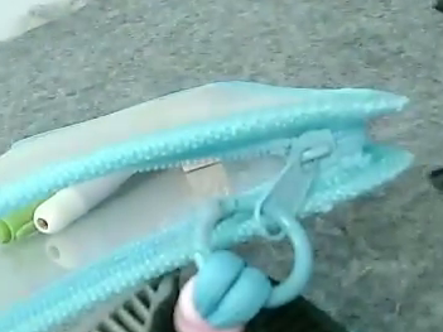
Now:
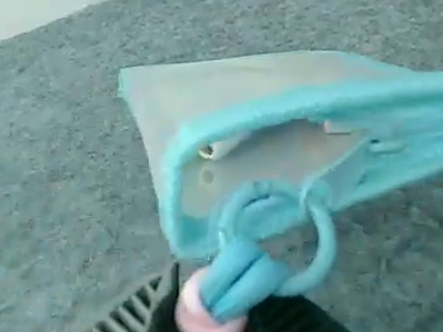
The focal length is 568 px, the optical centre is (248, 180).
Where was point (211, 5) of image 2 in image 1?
[120, 35]
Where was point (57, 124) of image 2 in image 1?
out of view
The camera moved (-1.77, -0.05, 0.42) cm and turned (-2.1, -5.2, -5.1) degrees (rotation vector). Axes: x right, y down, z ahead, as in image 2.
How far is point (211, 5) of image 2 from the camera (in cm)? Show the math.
In image 1: (120, 35)
Lens distortion: small
Corrected for the turn = (120, 35) rotated by (2.1, 5.2, 5.1) degrees = (186, 6)
Parallax in x = 186 - 211 = -25 px
Pixels from centre = 186 - 248 = -62 px
Depth = (focal length * move right - pixels from centre * move ahead) / parallax = (568 * (-1.77) - (-62) * 0.42) / (-25) = (-1005.36 - (-26.04)) / (-25) = -979.32 / (-25) = 39.2 cm
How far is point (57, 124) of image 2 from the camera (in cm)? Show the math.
In image 1: out of view, so can't triangulate
Depth ~ 34.6 cm
